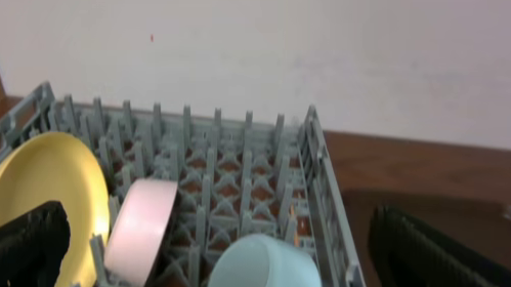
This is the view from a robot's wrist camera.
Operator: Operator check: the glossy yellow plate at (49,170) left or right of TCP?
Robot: Left.
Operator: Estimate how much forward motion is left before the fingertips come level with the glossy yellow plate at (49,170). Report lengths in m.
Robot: 0.220 m.
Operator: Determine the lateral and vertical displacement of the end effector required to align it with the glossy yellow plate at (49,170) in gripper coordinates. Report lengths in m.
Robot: 0.179 m left, then 0.152 m down.
